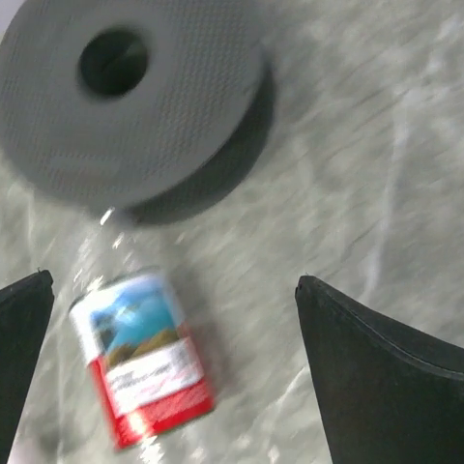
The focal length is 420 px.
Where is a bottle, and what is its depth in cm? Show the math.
Location: (142, 360)
Endpoints: (82, 347), (181, 310)
Span in the image = √((181 − 82)² + (347 − 310)²) = 106 px
Physical span ≈ 6.6 cm
Depth = focal length × physical span / span in the image = 420 × 6.6 / 106 = 26.2 cm
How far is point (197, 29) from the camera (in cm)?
26.1
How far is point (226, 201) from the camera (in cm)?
30.2
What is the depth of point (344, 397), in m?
0.102
